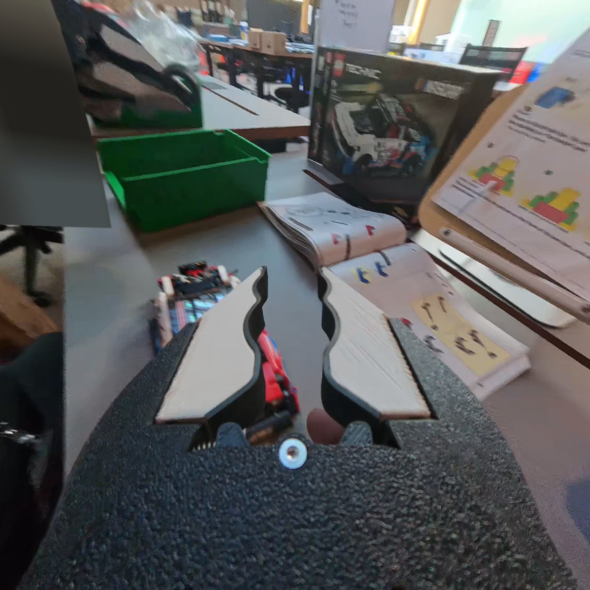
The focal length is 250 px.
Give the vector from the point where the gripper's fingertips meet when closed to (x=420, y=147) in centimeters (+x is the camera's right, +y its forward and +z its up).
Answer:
(24.1, 32.4, 27.0)

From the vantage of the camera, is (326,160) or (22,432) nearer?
(22,432)

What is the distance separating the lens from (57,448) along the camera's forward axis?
0.286m

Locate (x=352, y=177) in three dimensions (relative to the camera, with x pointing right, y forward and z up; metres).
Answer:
(0.154, 0.666, 0.316)

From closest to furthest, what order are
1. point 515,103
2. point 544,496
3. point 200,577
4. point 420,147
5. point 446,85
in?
1. point 200,577
2. point 544,496
3. point 515,103
4. point 446,85
5. point 420,147

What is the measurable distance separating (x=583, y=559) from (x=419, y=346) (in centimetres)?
30.5

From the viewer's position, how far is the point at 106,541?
40mm

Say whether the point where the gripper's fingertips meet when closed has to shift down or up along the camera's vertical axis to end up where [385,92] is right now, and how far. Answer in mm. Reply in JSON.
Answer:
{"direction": "up", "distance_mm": 399}

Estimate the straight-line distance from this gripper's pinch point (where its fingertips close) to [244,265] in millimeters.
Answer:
285

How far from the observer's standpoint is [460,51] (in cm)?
416.8

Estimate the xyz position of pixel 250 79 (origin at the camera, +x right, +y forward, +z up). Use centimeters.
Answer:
(-73.5, 409.8, 356.4)

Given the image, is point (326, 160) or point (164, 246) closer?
point (164, 246)

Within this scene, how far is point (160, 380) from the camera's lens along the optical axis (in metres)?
0.071

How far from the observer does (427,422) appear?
6.2cm

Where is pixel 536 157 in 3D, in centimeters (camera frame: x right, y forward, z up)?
(33.7, 34.6, 19.2)

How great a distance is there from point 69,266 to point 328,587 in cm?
51.1

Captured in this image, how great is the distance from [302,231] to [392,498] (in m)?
0.403

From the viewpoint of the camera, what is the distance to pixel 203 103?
91.0 cm

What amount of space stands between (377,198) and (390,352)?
609mm

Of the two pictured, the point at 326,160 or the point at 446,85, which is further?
the point at 326,160

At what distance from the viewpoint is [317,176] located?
71.0 cm

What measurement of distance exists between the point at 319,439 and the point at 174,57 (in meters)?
0.856

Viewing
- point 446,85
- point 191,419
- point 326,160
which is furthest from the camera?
point 326,160

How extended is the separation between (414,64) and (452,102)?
111 millimetres

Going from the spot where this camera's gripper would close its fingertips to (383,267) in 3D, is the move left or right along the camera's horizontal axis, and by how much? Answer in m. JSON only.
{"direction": "right", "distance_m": 0.143}

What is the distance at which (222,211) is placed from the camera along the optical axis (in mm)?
530

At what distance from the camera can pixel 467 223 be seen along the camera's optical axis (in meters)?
0.394
